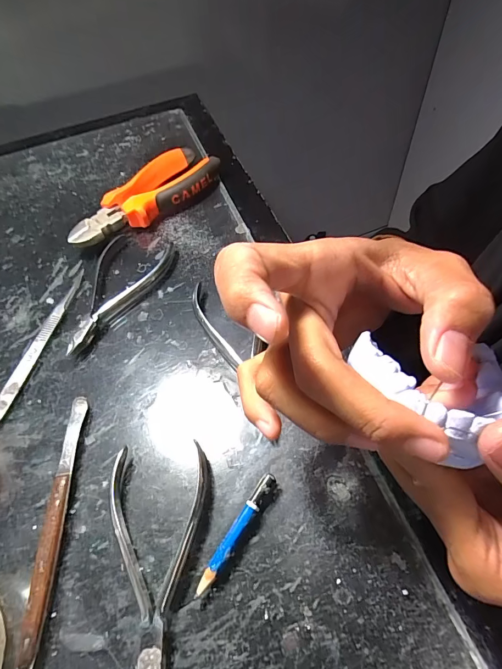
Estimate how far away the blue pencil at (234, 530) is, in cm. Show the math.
Opposite edges: (273, 475), (194, 596)
Physical span across the view ≈ 7.7 cm
Span in the image = √((273 - 194)² + (596 - 475)²) = 145 px
Focal length ≈ 360 px
Depth = focal length × physical span / span in the image = 360 × 7.7 / 145 = 19.1 cm
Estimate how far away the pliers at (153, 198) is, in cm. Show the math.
Opposite edges: (83, 247), (209, 156)
Physical span across the view ≈ 14.4 cm
Span in the image = √((209 - 83)² + (247 - 156)²) = 155 px
Depth = focal length × physical span / span in the image = 360 × 14.4 / 155 = 33.4 cm
